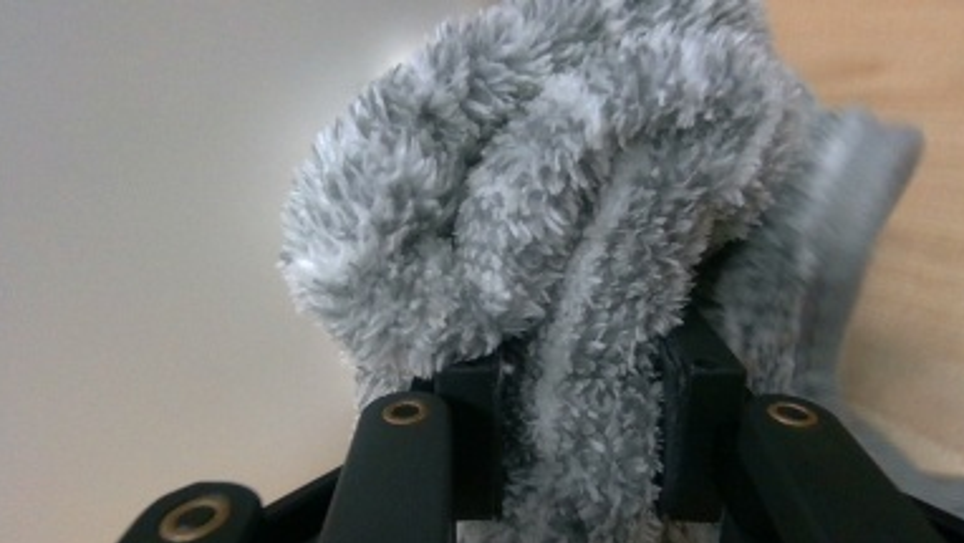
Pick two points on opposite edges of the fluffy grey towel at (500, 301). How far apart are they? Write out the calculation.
Actual span ≈ 9.4 cm
Edge pixels: (299, 301), (851, 301)
Apparent span = 851 - 299 = 552 px
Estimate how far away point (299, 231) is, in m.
0.09
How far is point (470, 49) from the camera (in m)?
0.08
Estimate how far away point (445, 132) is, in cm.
8.2
